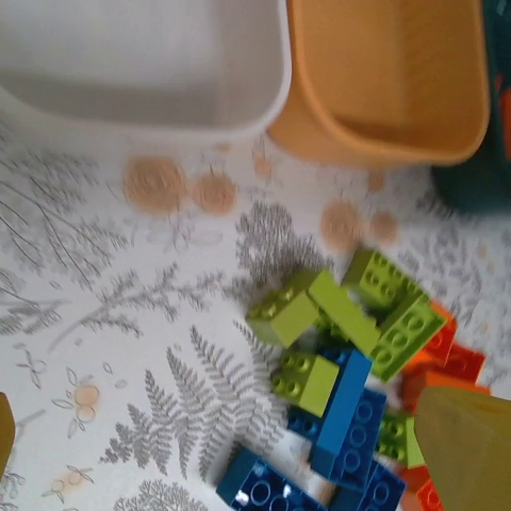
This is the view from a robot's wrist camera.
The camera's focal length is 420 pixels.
Q1. If the frame stays fixed, which way must the picture move to put the blue brick at pixel <355, 458> in the centre, left or right?
A1. Left

Q2. If we keep only the pixel columns to the right of the blue lego at pixel <252, 487>'s center, is the blue brick at pixel <355, 458>'s center kept?
A2. Yes

